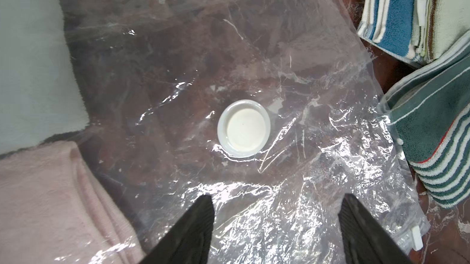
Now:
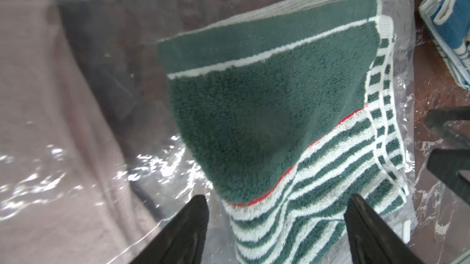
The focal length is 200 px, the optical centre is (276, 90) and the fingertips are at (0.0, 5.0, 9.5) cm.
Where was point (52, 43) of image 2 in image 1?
[75, 172]
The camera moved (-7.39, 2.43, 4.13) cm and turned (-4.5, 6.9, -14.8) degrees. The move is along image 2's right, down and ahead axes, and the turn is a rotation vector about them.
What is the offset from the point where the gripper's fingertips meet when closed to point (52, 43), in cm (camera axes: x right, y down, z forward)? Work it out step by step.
In image 1: (75, 172)
Lens distortion: small, but non-square pixels can throw off triangulation
Depth ≈ 9.5 cm
Right of the camera = (x - centre x) · depth / focal length = (52 - 276) · 9.5 / 200 = -10.6 cm
Down from the camera = (y - centre y) · depth / focal length = (43 - 90) · 9.5 / 200 = -2.2 cm
From the fingertips = (right, down, depth) - fingertips = (-10.6, -2.2, 9.5) - (0.0, 5.0, 9.5) = (-10.6, -7.2, 0.0) cm
Between the fingers? no
